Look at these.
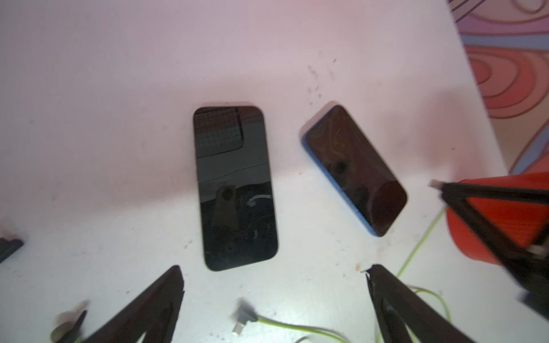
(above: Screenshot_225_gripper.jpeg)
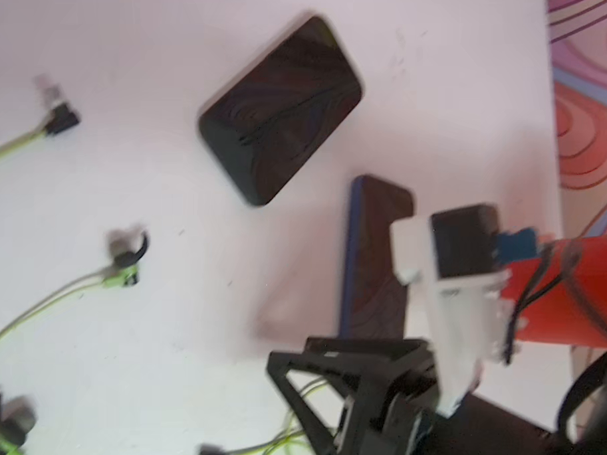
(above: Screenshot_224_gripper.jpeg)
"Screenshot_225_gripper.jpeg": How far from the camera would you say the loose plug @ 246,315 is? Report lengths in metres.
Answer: roughly 0.181 m
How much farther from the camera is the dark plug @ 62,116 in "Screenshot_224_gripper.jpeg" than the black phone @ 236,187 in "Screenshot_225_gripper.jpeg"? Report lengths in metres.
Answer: 0.050 m
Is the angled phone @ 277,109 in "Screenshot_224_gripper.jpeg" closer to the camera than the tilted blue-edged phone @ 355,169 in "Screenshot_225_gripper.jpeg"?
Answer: nope
